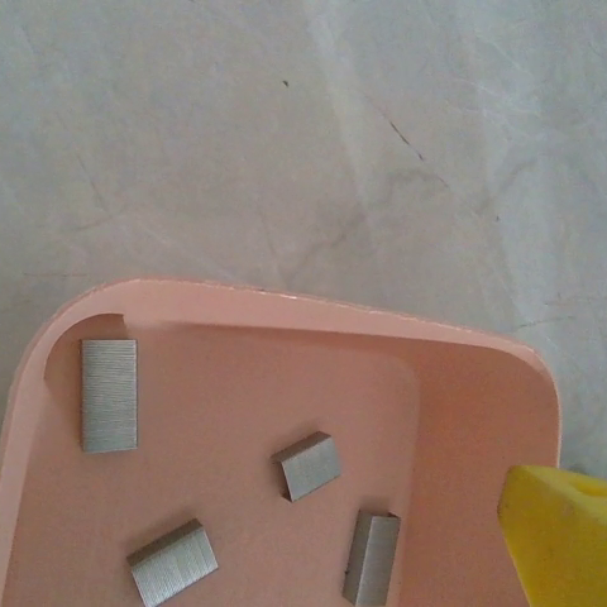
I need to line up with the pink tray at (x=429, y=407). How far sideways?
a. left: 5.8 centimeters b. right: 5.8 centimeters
b

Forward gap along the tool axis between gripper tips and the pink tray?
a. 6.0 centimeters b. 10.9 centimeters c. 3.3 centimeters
a

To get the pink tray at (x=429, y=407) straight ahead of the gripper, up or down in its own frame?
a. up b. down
b

